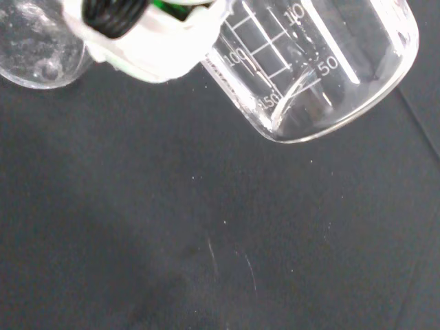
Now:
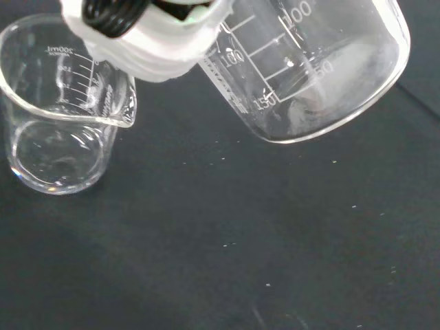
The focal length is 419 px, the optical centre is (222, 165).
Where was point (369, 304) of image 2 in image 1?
[304, 253]
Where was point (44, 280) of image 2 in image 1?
[5, 180]
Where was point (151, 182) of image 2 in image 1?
[130, 97]
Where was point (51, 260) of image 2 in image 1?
[15, 160]
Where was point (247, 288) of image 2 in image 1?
[206, 222]
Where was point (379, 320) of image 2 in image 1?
[309, 268]
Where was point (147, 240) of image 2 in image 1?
[118, 158]
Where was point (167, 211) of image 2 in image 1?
[142, 132]
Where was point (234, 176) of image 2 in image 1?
[212, 109]
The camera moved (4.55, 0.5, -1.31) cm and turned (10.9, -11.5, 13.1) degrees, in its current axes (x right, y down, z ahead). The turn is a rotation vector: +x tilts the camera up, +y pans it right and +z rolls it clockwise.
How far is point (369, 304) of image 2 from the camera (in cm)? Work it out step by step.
Match in image 1: (304, 253)
Lens distortion: small
Corrected for the turn = (304, 253) rotated by (-10.9, 11.5, -13.1) degrees = (434, 315)
Disparity in x = 434 - 369 = 65 px
Pixels from centre = 434 - 222 = 212 px
Depth = (focal length * move right - pixels from centre * move ahead) / disparity = (419 * 4.55 - 212 * (-1.31)) / 65 = (1906.45 - (-277.72)) / 65 = 2184.17 / 65 = 33.6 cm
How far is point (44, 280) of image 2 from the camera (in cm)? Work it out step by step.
Match in image 1: (5, 180)
Lens distortion: small
Corrected for the turn = (5, 180) rotated by (-10.9, 11.5, -13.1) degrees = (114, 295)
Disparity in x = 114 - 44 = 70 px
Pixels from centre = 114 - 222 = -108 px
Depth = (focal length * move right - pixels from centre * move ahead) / disparity = (419 * 4.55 - (-108) * (-1.31)) / 70 = (1906.45 - 141.48) / 70 = 1764.97 / 70 = 25.2 cm
